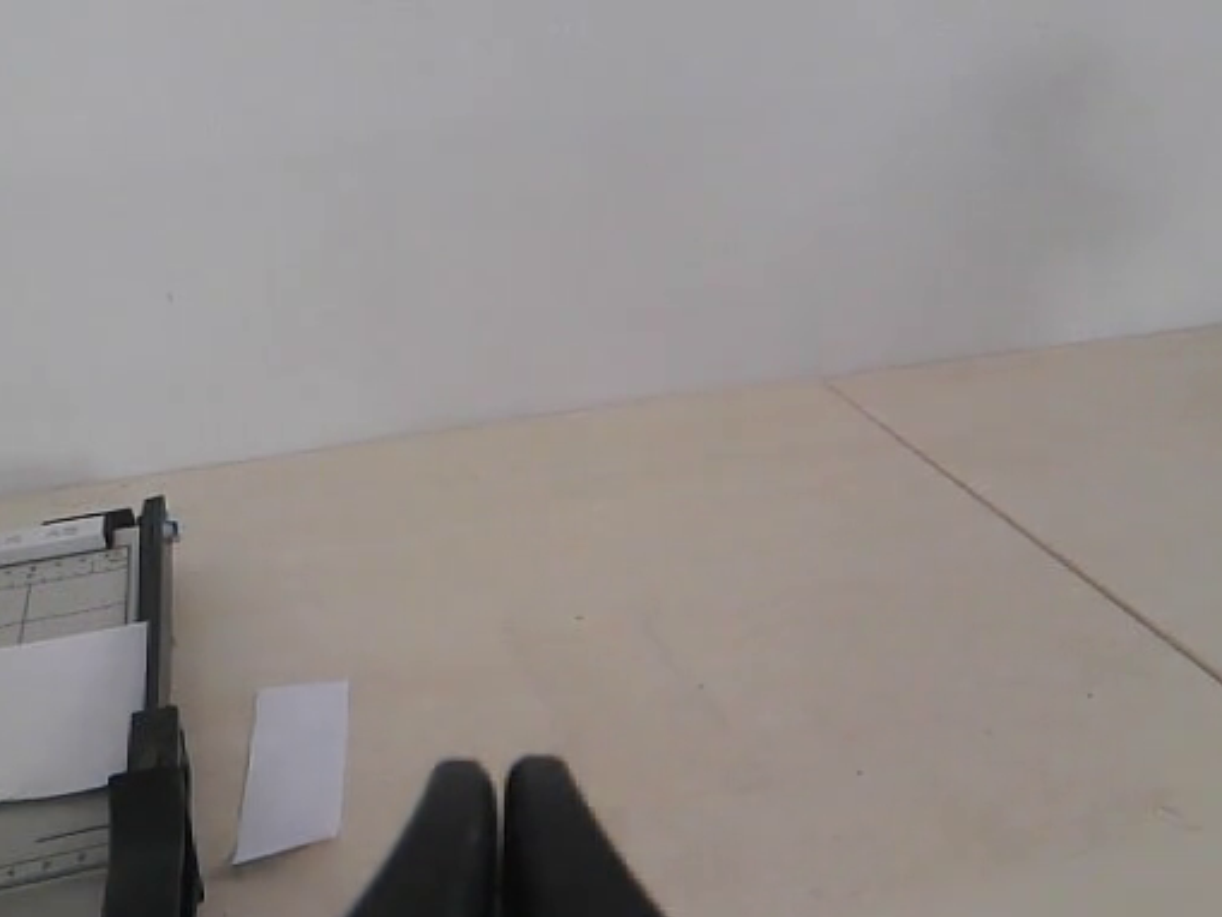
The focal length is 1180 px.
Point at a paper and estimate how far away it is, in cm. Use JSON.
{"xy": [296, 781], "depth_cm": 43.8}
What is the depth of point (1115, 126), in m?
0.701
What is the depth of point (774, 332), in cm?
72.2
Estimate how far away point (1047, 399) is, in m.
0.698
